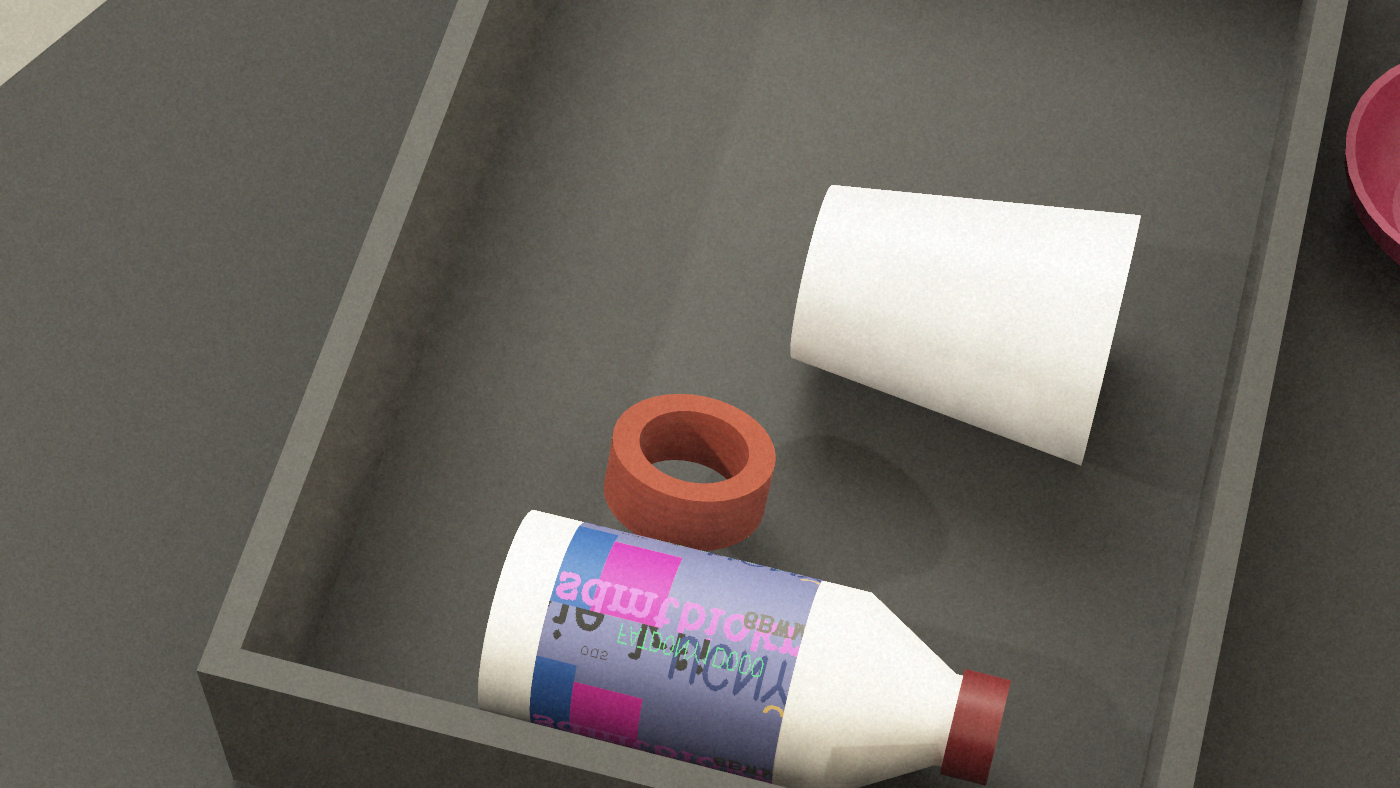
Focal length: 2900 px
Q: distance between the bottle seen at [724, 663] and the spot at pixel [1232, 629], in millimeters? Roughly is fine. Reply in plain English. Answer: My estimate is 167 mm.
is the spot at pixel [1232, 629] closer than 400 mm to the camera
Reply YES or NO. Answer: NO
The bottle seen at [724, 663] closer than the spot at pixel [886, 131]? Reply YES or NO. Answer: YES
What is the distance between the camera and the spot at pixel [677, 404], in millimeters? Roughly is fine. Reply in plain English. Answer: It's 848 mm away.
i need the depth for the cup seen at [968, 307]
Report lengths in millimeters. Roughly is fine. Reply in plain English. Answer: It's roughly 832 mm from the lens.
